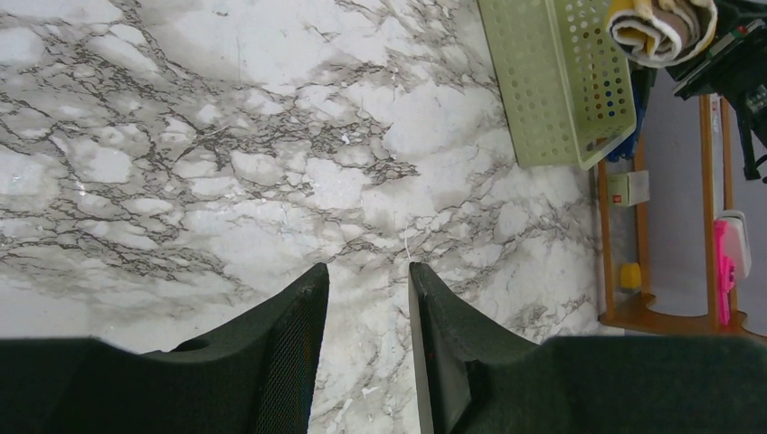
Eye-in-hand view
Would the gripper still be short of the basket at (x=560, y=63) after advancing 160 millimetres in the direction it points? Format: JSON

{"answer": true}

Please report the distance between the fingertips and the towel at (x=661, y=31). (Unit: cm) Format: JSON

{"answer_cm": 36.1}

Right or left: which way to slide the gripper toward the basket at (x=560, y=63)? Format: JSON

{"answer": "right"}

